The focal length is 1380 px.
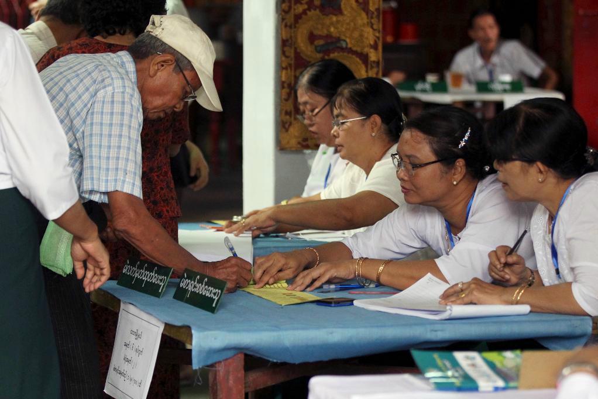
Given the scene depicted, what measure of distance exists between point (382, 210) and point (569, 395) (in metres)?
3.31

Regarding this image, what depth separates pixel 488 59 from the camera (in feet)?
50.2

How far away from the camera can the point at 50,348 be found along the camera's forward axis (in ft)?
11.6

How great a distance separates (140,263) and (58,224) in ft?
2.72

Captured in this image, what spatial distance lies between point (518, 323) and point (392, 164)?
2.26 metres

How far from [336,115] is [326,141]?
3.27ft

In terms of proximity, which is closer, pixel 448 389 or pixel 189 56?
pixel 448 389

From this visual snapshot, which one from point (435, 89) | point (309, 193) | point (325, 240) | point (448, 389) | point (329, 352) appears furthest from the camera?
point (435, 89)

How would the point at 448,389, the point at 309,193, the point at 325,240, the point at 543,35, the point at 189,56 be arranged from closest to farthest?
the point at 448,389
the point at 189,56
the point at 325,240
the point at 309,193
the point at 543,35

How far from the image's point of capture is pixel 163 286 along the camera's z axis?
396 cm

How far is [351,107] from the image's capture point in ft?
19.8

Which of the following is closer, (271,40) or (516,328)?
(516,328)

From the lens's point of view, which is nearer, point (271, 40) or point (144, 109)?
point (144, 109)

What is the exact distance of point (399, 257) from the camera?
5.14 meters

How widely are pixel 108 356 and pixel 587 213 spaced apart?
1.99 meters

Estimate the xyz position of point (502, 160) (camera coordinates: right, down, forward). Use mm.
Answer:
(605, -117, 4107)

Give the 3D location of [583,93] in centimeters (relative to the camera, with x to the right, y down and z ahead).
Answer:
(260, -96, 1262)

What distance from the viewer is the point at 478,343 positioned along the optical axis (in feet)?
14.2

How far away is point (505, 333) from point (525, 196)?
0.64m

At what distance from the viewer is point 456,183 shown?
183 inches

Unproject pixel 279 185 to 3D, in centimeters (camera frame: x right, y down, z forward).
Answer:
(-12, -9, 838)

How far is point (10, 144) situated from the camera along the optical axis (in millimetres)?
3189

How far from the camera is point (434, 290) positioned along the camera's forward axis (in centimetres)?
422
